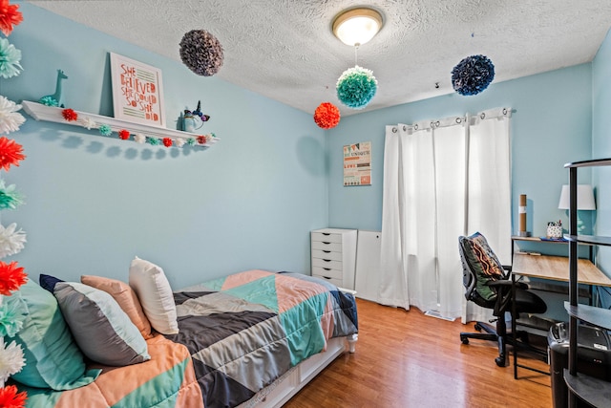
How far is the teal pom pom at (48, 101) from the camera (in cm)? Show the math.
Edge pixels: (38, 101), (59, 103)
Real size ≈ 13.2 cm
Size in the image = √((59 − 38)² + (103 − 101)²) = 21 px
Focal length ≈ 280 px
Distance = focal length × real size / size in the image = 280 × 13.2 / 21 = 176.0 cm
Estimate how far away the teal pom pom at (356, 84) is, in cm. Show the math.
Edge pixels: (356, 65), (356, 109)
Real size ≈ 30.8 cm
Size in the image = 109 − 65 = 44 px
Distance = focal length × real size / size in the image = 280 × 30.8 / 44 = 196.0 cm
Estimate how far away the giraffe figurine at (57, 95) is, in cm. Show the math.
Edge pixels: (58, 69), (52, 106)
Real size ≈ 24.5 cm
Size in the image = √((58 − 52)² + (106 − 69)²) = 37 px
Distance = focal length × real size / size in the image = 280 × 24.5 / 37 = 185.4 cm
